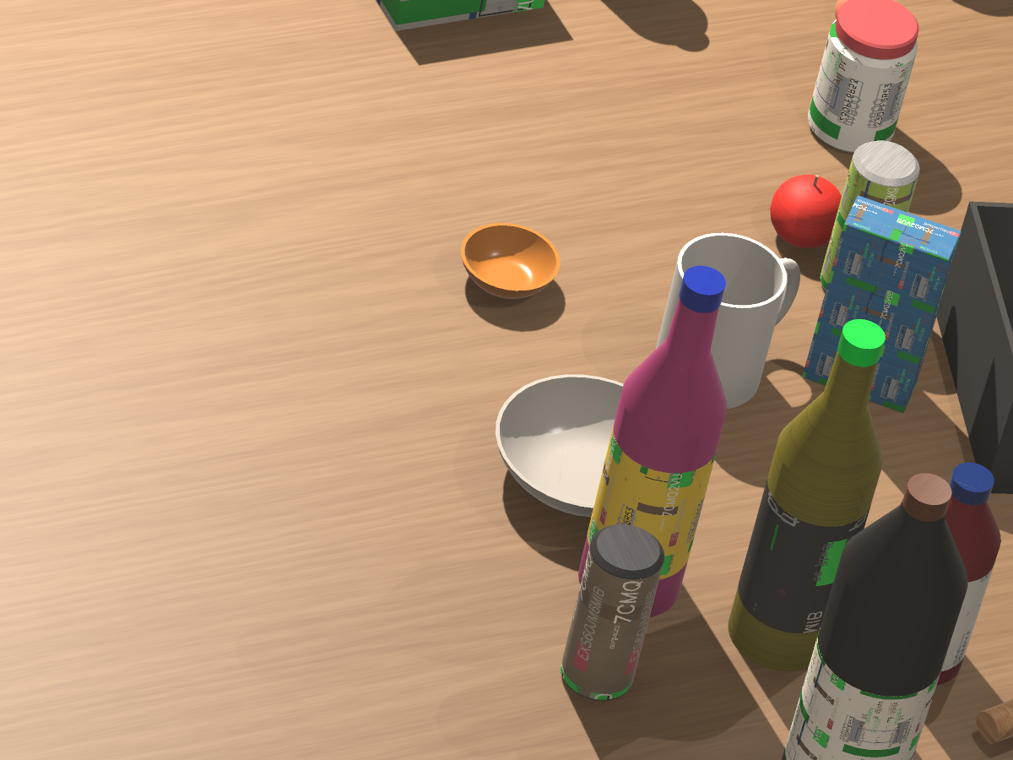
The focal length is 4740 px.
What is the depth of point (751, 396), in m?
3.655
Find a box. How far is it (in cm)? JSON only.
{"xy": [885, 290], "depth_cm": 360.1}
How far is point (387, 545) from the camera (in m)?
3.478
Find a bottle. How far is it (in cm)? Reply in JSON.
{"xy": [810, 510], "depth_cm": 333.8}
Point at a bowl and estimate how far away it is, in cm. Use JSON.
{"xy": [509, 260], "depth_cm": 372.2}
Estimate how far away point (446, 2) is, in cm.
391.4
